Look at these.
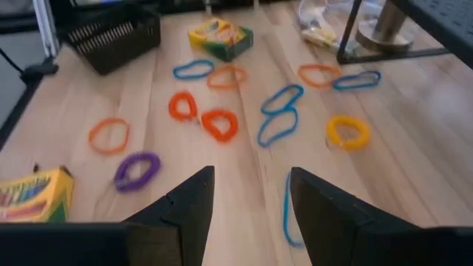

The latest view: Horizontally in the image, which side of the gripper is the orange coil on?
left

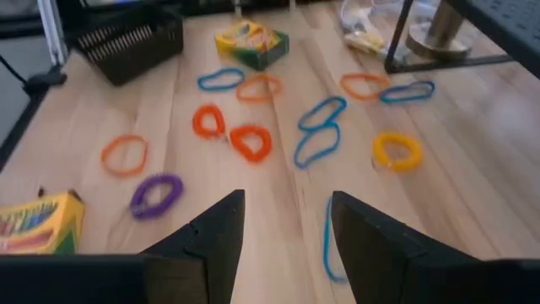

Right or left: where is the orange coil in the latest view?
left

